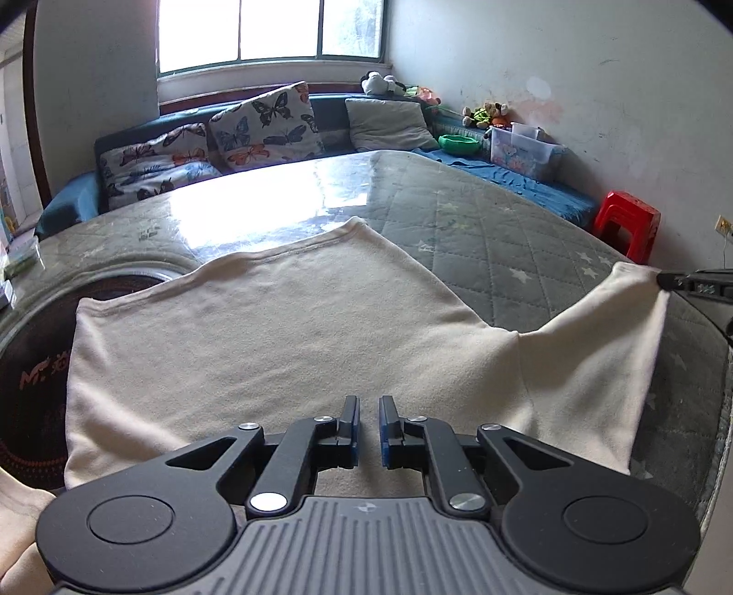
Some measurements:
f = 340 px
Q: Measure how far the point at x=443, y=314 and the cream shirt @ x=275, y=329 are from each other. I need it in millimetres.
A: Taking depth into account, the point at x=443, y=314 and the cream shirt @ x=275, y=329 are 113 millimetres apart.
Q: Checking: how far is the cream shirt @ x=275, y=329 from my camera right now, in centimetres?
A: Looking through the camera, the cream shirt @ x=275, y=329 is about 21.4 centimetres away.
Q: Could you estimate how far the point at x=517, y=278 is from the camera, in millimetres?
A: The point at x=517, y=278 appears at a camera distance of 289 millimetres.
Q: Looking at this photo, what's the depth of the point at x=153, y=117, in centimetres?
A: The point at x=153, y=117 appears at a camera distance of 137.8 centimetres.
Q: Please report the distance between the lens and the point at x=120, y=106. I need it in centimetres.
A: In this image, the depth of the point at x=120, y=106 is roughly 120.4 centimetres.
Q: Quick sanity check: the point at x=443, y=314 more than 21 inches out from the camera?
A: no
